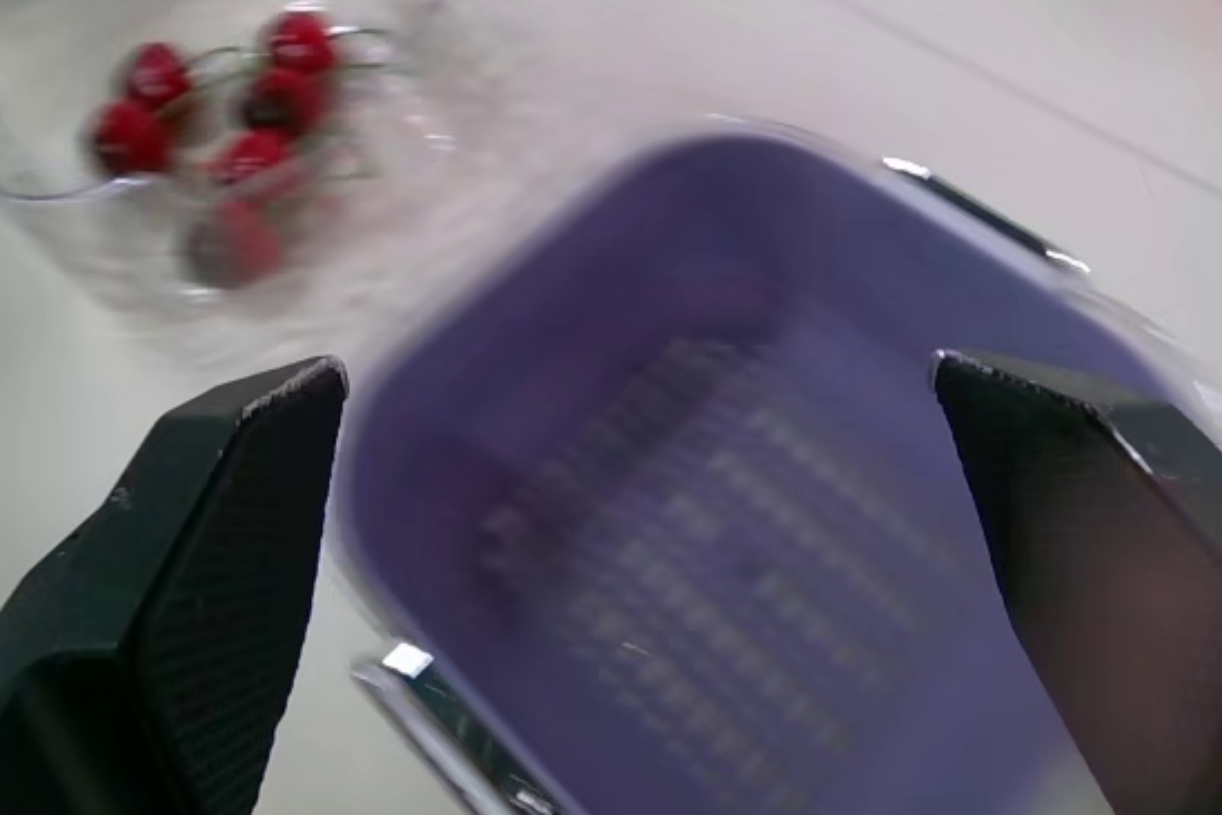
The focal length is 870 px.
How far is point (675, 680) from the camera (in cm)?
21.1
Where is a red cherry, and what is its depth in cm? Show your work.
Pixel: (299, 43)
Edge pixels: (265, 43), (332, 43)
Size in pixels = 332 − 265 = 67 px
Real size ≈ 2.6 cm
Distance from the camera = focal length × real size ÷ size in pixels = 870 × 2.6 ÷ 67 = 33.8 cm
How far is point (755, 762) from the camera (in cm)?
20.0
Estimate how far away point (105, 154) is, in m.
0.31
